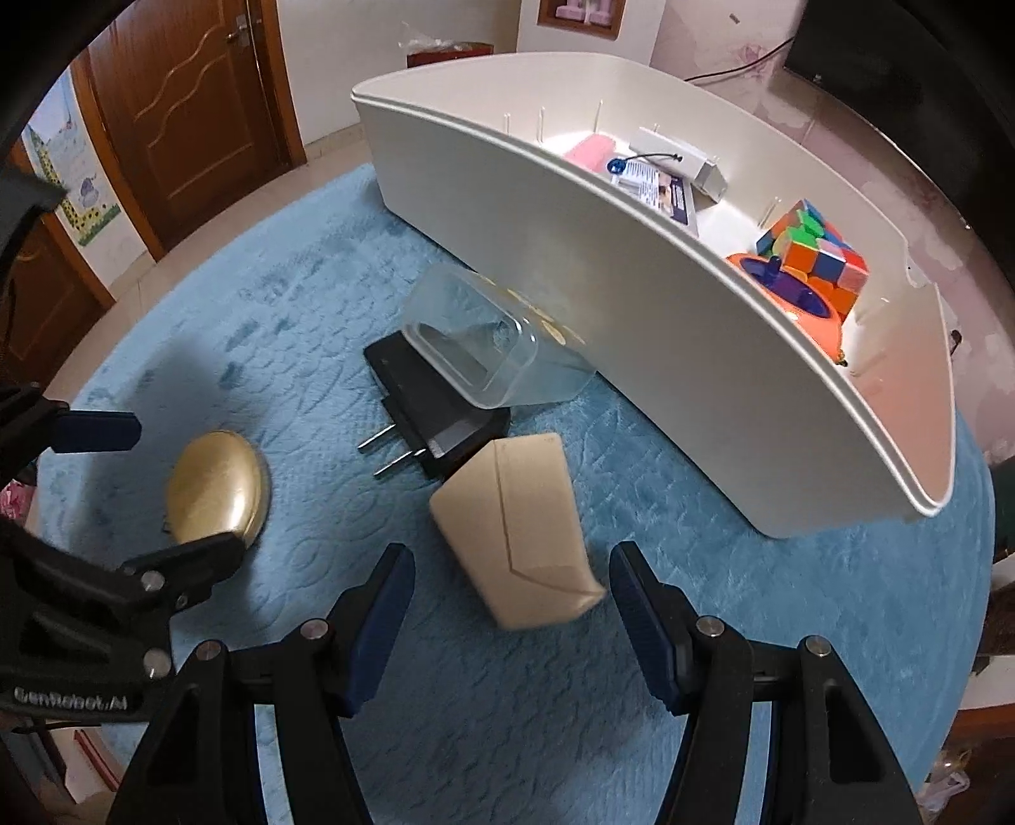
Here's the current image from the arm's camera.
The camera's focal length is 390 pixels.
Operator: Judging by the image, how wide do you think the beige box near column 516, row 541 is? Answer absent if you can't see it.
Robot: 0.037 m
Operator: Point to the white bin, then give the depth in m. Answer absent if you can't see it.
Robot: column 665, row 329, 0.114 m
